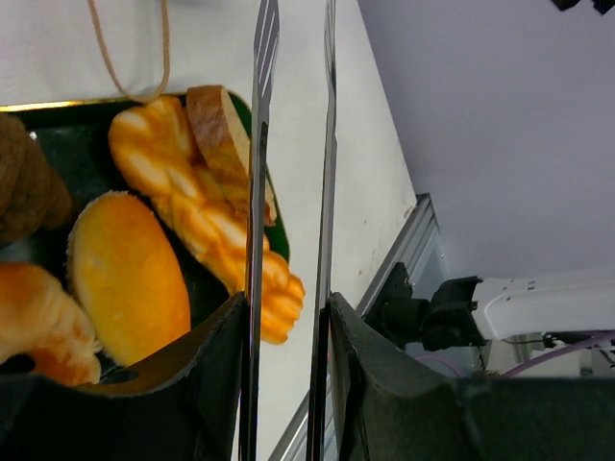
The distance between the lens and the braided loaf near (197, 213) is 28.0cm.
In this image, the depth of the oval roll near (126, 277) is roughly 21.5cm.
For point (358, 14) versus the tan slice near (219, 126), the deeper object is point (358, 14).
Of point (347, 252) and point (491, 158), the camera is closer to point (347, 252).
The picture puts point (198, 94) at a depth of 26.4cm.
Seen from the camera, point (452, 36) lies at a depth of 57.7cm.
